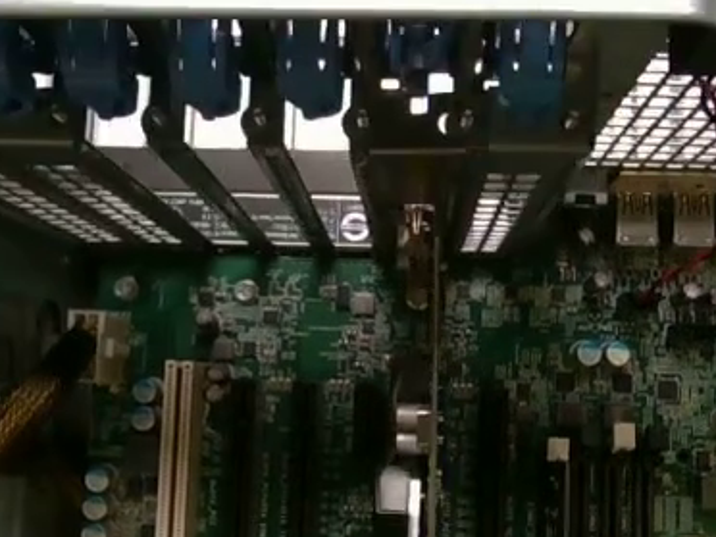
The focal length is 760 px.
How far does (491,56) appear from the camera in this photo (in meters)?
0.148

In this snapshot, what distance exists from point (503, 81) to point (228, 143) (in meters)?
0.057

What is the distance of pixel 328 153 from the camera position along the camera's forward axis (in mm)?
161

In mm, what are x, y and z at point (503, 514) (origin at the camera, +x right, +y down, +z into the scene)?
(47, 80, 238)

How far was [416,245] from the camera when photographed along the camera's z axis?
0.198m

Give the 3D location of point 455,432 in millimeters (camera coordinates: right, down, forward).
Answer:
(32, 54, 246)

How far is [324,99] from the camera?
5.71 inches

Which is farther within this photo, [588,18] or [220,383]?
[220,383]

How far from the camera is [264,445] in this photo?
24.9cm

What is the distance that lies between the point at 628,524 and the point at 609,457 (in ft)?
0.080

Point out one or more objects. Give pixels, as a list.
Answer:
- gpu (432, 441)

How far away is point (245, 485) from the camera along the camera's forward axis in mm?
246

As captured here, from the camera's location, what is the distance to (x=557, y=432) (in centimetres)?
24.3

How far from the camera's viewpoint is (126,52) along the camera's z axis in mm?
147

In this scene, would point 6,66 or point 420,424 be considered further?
point 420,424

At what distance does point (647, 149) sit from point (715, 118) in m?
0.066

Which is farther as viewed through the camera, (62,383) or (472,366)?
(472,366)

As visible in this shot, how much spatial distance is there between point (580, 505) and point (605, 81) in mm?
138
